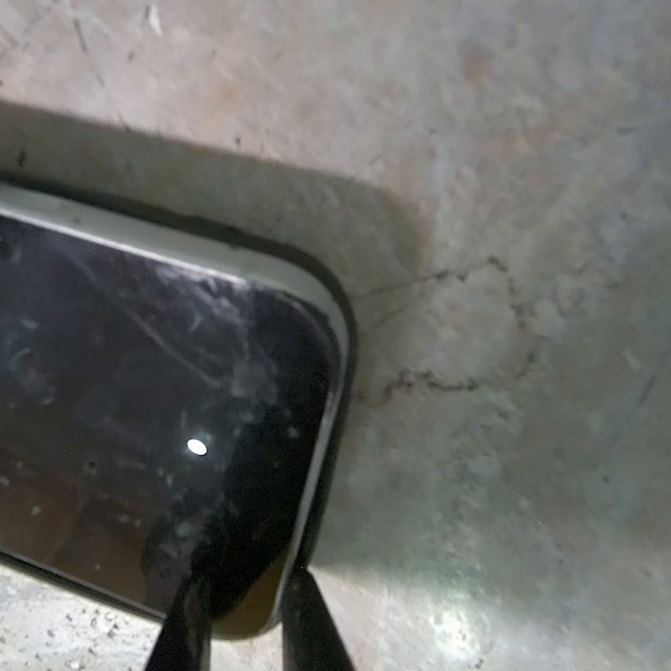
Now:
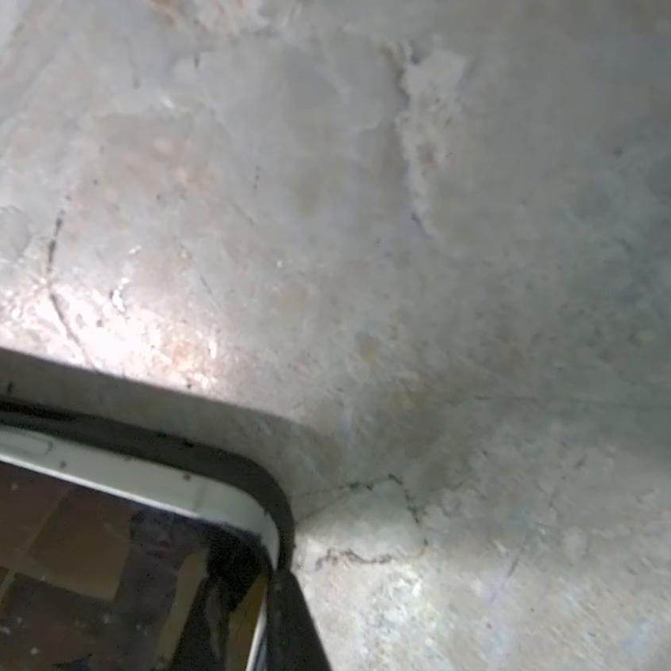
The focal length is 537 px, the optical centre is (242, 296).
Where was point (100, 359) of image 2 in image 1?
[129, 109]
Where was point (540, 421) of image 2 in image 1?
out of view
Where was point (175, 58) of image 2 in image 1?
out of view
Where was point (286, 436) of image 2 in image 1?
[357, 206]
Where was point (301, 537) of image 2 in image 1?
[368, 355]
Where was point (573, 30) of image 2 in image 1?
out of view
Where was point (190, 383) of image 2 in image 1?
[239, 136]
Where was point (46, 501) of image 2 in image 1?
[57, 287]
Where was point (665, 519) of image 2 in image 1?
out of view
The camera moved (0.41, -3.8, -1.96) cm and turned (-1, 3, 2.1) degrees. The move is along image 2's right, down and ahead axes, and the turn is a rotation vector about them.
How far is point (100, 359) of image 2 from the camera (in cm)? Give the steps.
Same point in image 1: (129, 109)
Lens distortion: small, but non-square pixels can throw off triangulation
Depth by eye ≈ 9.9 cm
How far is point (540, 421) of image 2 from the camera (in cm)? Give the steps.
Same point in image 1: out of view, so can't triangulate
Depth by eye ≈ 8.8 cm
